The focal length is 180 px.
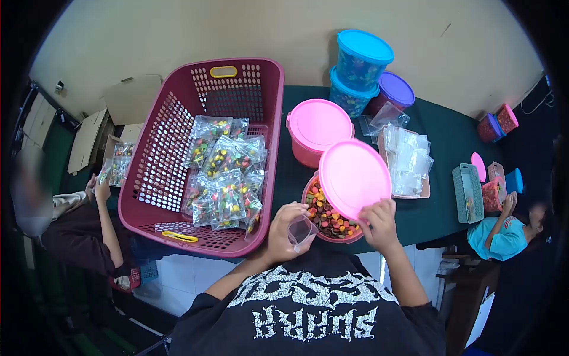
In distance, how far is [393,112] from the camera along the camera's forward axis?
0.684 metres

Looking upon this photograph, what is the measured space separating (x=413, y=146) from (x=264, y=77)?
66.6cm

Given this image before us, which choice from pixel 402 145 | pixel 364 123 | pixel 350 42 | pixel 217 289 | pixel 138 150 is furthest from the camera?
pixel 364 123

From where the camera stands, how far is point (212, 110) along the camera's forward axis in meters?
0.693

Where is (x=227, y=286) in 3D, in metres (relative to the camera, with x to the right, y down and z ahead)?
(-0.140, 0.246, 0.354)

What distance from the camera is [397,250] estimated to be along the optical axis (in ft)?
1.088

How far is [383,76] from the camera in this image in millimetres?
659

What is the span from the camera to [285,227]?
0.319 m

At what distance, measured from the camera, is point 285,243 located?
326 mm

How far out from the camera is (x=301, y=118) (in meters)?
0.576

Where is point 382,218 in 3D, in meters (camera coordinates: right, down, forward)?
(0.195, 0.078, 0.330)

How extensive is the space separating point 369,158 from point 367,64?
13.49 inches

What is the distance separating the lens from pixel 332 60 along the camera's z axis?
656 mm

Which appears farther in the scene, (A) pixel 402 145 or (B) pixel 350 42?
(A) pixel 402 145

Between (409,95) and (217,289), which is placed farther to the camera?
(409,95)

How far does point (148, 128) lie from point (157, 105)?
0.088m

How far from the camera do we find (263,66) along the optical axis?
1.623 ft

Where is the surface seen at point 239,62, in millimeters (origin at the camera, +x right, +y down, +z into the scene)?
(-158, -387, 488)

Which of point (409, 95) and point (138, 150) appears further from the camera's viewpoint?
point (409, 95)

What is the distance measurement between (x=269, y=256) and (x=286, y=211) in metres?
0.108

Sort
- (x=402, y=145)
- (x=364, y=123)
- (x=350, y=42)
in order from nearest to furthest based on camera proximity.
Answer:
(x=350, y=42), (x=402, y=145), (x=364, y=123)

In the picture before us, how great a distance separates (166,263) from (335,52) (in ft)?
6.883

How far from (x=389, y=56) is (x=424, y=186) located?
1.871 feet
